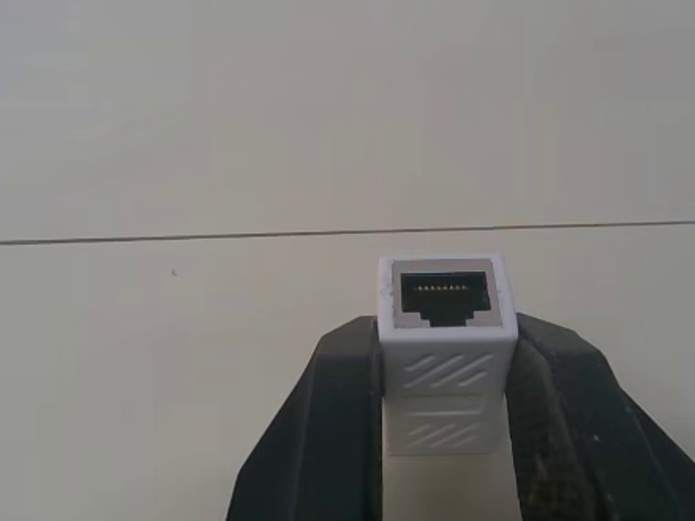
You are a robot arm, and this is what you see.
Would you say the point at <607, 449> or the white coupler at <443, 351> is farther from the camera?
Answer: The white coupler at <443, 351>.
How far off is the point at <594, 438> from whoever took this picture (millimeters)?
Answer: The point at <594, 438> sits about 62 mm away.
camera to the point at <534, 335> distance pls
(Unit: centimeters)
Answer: 8.3 cm, roughly.
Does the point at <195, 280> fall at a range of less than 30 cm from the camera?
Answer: Yep.
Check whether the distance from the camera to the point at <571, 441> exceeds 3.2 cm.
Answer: Yep.
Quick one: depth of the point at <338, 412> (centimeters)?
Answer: 6.9 cm from the camera.
